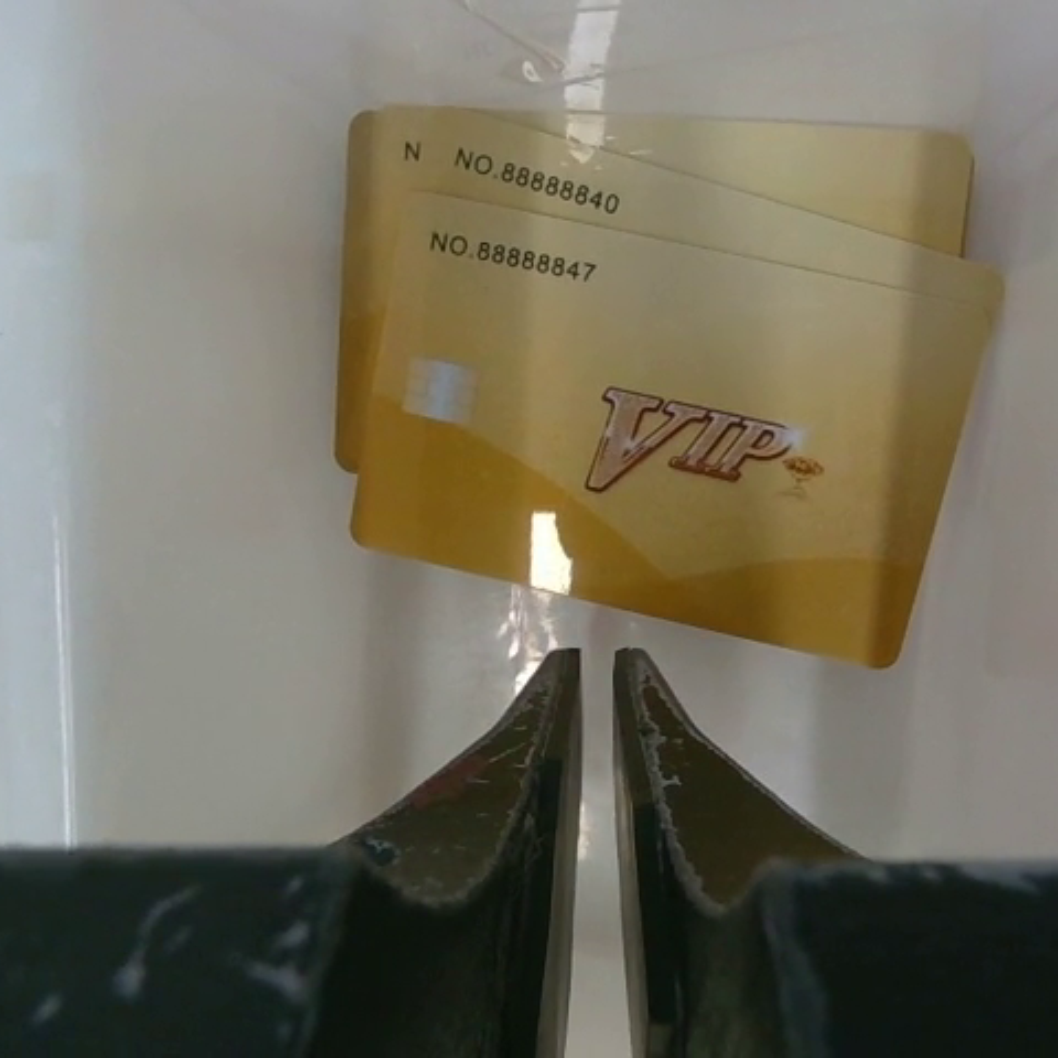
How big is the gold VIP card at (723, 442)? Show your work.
True span: about 8.3 cm
Endpoints: (372, 378), (945, 484)
Span in pixels = sqrt((945 - 372)^2 + (484 - 378)^2) = 583 px
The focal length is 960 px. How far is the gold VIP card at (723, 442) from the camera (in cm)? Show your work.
Depth = focal length * true span / span in pixels = 960 * 8.3 / 583 = 13.7 cm
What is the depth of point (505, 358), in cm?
13.6
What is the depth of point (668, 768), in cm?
9.6
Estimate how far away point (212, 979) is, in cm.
3.0
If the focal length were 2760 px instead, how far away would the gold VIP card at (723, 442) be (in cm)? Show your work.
Depth = focal length * true span / span in pixels = 2760 * 8.3 / 583 = 39.3 cm
